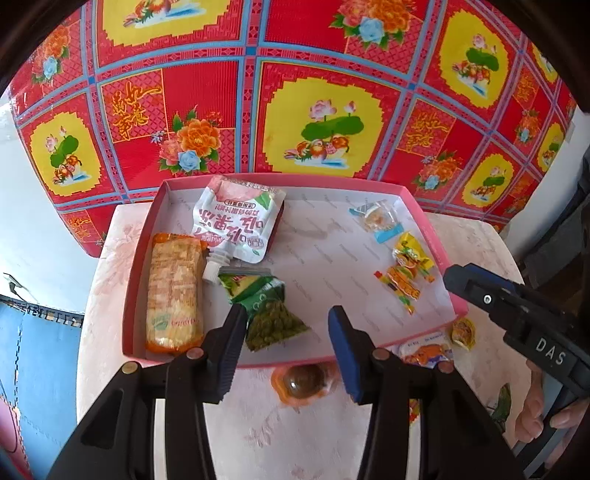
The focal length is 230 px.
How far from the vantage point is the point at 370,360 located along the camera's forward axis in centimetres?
7.2

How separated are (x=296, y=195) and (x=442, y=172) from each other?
0.198 metres

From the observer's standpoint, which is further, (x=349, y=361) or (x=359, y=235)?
(x=359, y=235)

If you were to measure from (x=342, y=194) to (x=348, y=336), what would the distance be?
0.626 ft

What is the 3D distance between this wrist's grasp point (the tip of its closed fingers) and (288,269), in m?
0.064

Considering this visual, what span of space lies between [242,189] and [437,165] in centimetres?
23.7

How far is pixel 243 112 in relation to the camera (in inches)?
6.52

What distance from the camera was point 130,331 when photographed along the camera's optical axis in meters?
0.118

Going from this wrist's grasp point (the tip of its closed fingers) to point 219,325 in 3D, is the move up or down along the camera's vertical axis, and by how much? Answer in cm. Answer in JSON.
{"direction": "down", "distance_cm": 2.0}

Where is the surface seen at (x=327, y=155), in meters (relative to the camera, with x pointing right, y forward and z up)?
(0.042, 0.210, 0.097)

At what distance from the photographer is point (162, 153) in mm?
182

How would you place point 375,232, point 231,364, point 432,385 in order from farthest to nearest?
1. point 375,232
2. point 231,364
3. point 432,385

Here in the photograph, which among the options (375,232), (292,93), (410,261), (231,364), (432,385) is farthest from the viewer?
(375,232)

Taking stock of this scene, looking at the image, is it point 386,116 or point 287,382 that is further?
point 386,116

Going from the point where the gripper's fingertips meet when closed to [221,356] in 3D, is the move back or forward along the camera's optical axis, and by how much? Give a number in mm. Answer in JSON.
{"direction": "back", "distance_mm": 55}

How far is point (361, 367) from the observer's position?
7.0 cm

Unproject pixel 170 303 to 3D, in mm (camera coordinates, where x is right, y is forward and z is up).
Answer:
(-78, 136, -36)

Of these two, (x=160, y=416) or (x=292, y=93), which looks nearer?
(x=160, y=416)

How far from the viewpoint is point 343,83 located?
0.486 ft

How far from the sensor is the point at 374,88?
5.90 inches

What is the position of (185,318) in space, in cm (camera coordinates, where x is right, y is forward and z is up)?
(-6.5, 13.2, -4.4)

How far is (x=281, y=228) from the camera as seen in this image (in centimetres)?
21.6

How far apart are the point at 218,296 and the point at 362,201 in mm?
194

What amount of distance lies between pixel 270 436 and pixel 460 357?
0.190m

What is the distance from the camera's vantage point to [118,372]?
5.7cm

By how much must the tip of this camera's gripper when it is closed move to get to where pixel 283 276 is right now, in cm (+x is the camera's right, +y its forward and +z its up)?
(-0.2, 5.6, 1.4)

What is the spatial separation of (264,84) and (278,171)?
92mm
